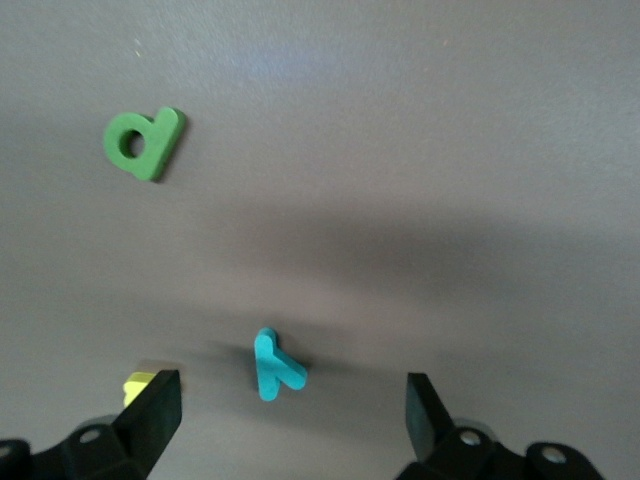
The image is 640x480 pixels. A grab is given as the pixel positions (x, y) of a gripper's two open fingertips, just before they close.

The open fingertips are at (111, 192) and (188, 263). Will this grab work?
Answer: No

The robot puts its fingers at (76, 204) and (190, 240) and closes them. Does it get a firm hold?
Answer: No

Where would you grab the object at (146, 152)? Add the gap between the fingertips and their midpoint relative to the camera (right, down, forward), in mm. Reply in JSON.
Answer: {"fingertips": [[95, 104], [195, 164]], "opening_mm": 47, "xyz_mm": [-74, -45, 161]}

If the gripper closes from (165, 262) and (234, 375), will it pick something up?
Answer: No

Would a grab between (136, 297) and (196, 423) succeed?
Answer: No

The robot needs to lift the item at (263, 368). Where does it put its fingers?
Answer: [[234, 373], [316, 343]]

